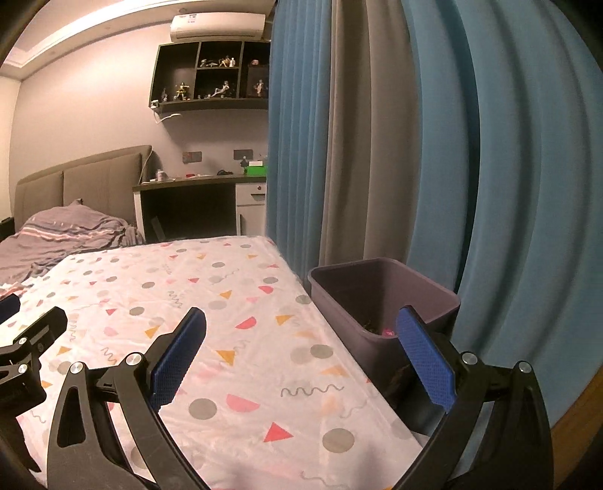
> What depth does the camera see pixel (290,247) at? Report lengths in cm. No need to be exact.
110 cm
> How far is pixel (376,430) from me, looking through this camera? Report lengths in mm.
173 mm
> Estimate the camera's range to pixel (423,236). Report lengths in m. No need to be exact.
0.43 m
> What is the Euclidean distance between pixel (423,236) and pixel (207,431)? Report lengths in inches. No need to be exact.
19 in
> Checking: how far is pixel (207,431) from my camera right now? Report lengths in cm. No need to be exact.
17 cm
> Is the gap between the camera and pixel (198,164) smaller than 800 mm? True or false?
false
